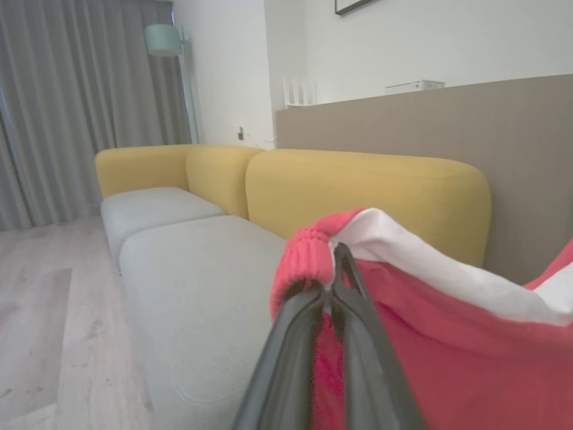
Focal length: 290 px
[request] How distant is the garment at x=467, y=352 from the tan panel at x=479, y=125? I need it in cm. Tell me briefly.
[reply] 90.0 cm
[request] From the camera's point of view, is the tan panel at x=479, y=125 or the garment at x=467, y=352 farther away? Tell me briefly.
[reply] I think the tan panel.
[request] the depth at the spot at x=30, y=362? I need it in cm. Tell me briefly.
[reply] Estimated at 111.1 cm.
[request] The spot at x=341, y=258 closer than the spot at x=252, y=131? Answer yes or no.
[reply] yes
[request] Which one is closer up, the spot at x=148, y=411 or the spot at x=214, y=194? Tell me briefly.
[reply] The spot at x=148, y=411 is nearer the lens.
[request] Depth check: which is nearer the camera, the spot at x=50, y=157 or the spot at x=395, y=212? Tell me briefly.
[reply] The spot at x=395, y=212, it seems.
